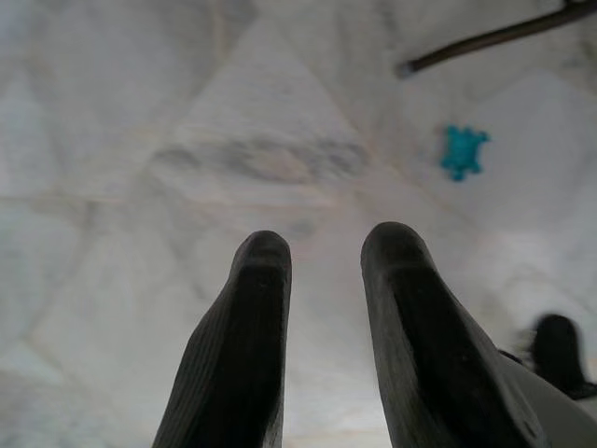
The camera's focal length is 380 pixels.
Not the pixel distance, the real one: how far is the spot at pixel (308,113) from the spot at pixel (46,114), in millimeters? ~591 millimeters
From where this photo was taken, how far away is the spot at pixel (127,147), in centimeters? Close to 75.8 centimeters.
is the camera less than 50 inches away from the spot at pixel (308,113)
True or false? True.
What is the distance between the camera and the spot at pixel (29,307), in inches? Its depth is about 28.9 inches.
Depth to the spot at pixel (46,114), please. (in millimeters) Somewhere near 817 millimeters.
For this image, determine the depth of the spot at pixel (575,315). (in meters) 0.603 meters or so.
